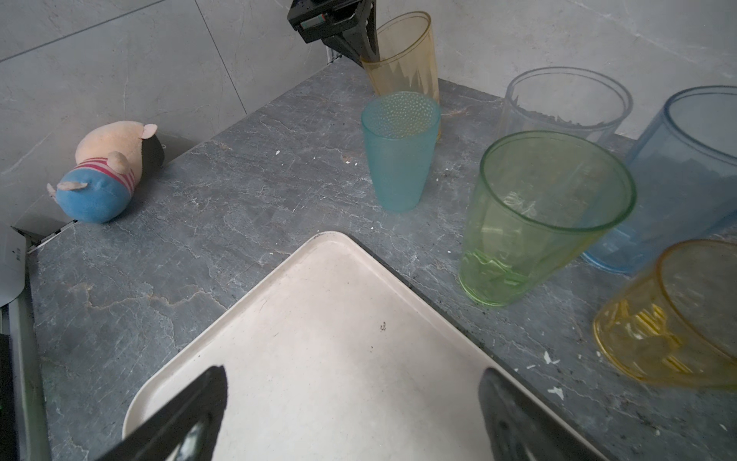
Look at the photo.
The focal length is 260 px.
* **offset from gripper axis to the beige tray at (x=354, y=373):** left: 0.1 in; down: 5.0 in
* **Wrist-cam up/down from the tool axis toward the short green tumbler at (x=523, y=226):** up
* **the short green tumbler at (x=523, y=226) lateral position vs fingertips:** right: 3.8 in
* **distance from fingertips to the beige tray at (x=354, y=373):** 6.3 in
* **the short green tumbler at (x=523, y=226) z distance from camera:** 5.8 in
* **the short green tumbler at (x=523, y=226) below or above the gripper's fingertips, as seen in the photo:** above
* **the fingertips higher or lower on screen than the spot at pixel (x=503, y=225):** lower
